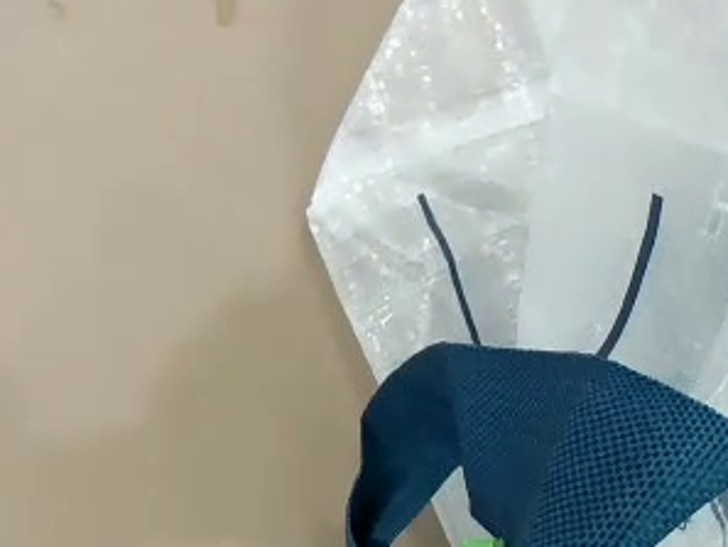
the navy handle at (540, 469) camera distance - 13.5 cm.
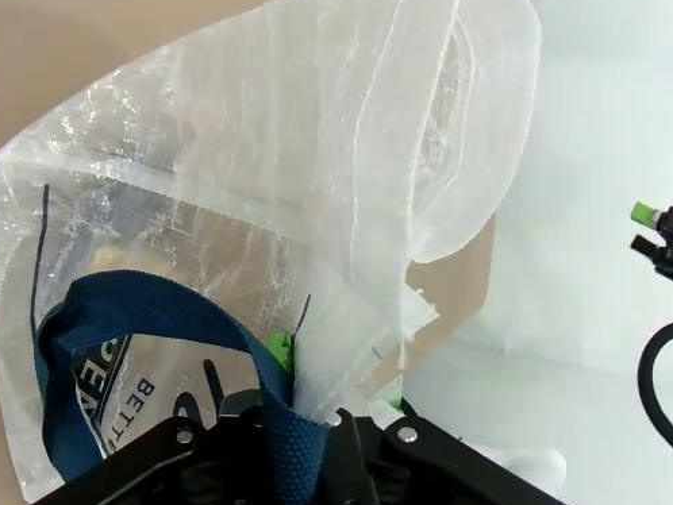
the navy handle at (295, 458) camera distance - 9.1 cm.
